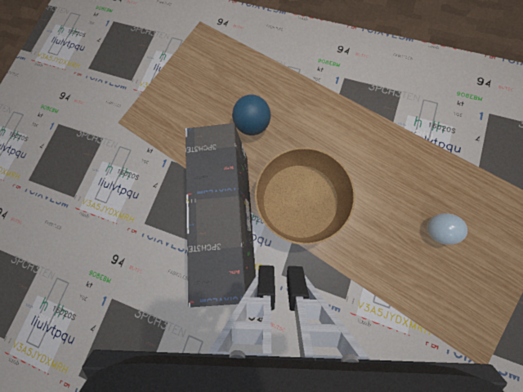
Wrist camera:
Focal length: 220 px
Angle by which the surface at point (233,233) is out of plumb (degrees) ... 90
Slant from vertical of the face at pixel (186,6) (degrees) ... 90
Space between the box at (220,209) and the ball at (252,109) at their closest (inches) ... 1
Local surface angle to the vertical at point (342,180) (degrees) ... 5
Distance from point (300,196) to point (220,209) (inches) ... 6
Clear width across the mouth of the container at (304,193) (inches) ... 5
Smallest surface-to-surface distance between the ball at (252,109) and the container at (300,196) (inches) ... 2
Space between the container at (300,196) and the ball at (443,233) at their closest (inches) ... 4
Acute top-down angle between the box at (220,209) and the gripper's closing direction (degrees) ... 84
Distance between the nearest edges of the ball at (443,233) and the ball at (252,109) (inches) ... 10
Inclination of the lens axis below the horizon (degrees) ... 79
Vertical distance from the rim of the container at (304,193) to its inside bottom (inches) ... 2
